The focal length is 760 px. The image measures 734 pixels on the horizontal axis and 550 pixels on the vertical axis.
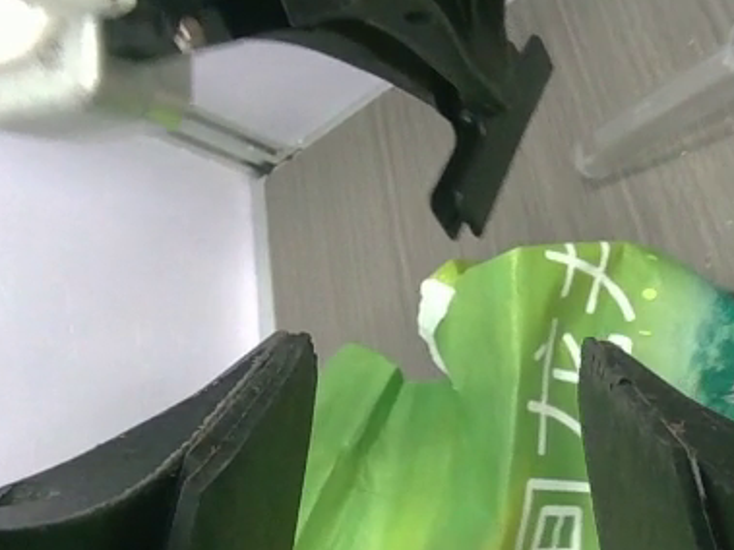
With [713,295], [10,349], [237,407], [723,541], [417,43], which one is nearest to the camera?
[723,541]

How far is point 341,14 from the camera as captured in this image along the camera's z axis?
188 millimetres

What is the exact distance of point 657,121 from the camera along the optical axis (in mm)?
411

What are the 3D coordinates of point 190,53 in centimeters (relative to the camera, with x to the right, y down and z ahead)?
(-3.4, -4.3, 15.1)

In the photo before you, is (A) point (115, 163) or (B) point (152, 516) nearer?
(B) point (152, 516)

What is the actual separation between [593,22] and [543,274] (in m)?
0.317

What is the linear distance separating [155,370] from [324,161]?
21.7 centimetres

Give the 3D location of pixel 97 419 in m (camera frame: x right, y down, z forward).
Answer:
(-0.186, 0.101, 0.559)

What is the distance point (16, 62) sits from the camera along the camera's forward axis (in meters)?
0.141

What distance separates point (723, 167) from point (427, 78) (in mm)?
221

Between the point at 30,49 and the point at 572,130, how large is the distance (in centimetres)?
39.6

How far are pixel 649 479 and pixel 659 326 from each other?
0.167 m

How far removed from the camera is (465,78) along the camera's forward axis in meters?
0.251

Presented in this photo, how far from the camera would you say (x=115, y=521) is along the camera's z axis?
2.56 inches

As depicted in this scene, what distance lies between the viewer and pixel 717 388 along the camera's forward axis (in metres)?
0.246

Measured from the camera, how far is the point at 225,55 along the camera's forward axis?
2.103 feet

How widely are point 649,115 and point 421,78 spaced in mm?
203

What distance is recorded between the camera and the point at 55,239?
23.31 inches

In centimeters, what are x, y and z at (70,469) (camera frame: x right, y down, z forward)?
(-3.2, 2.1, 8.7)

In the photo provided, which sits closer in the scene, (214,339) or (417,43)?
(417,43)

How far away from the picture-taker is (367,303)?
0.580 metres

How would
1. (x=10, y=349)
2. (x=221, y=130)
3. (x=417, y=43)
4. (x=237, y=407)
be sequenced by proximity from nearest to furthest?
(x=237, y=407) < (x=417, y=43) < (x=10, y=349) < (x=221, y=130)

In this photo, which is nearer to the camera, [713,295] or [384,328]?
[713,295]
